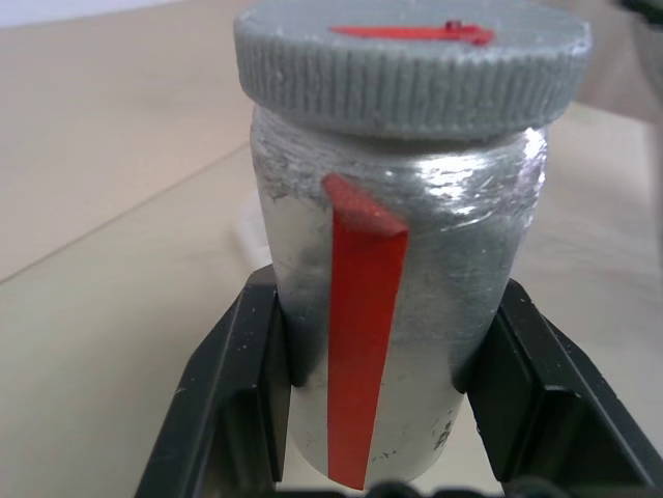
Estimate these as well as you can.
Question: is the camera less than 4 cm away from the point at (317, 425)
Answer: No.

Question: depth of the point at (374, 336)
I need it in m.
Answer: About 0.063 m from the camera.

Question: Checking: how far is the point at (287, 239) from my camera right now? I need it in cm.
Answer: Looks like 6.2 cm.

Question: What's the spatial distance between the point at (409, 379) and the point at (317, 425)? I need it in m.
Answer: Around 0.026 m.

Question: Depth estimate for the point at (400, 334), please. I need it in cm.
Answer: About 6.2 cm.

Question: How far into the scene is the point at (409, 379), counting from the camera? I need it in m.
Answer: 0.069 m, roughly.

